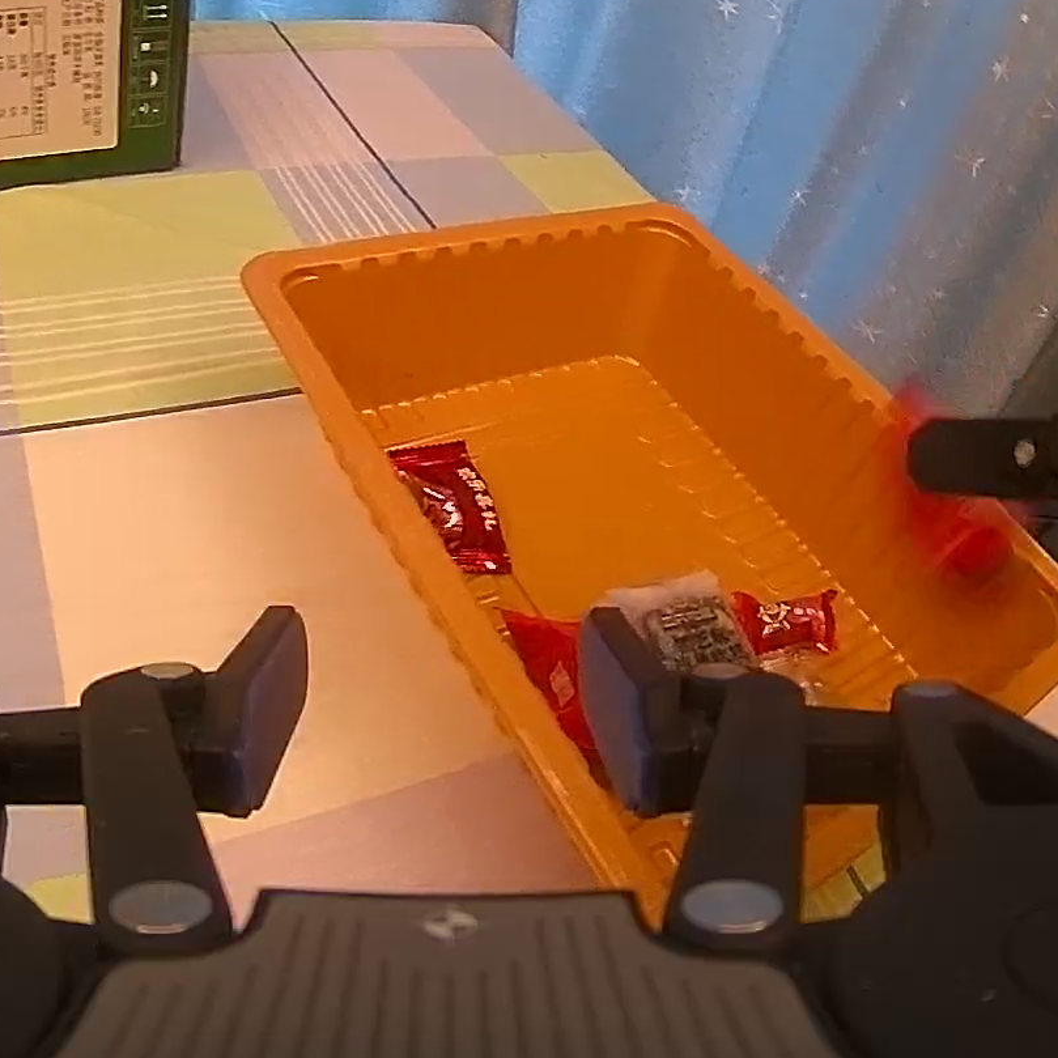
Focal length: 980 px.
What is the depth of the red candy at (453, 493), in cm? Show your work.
Physical size: about 5.6 cm
Edge pixels: (423, 445), (504, 573)
Size in the image = sqrt((504 - 423)^2 + (573 - 445)^2) = 151 px
Depth = focal length * physical size / size in the image = 980 * 5.6 / 151 = 36.3 cm
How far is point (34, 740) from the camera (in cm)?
8.8
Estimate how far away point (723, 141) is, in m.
0.88
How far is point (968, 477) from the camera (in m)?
0.20
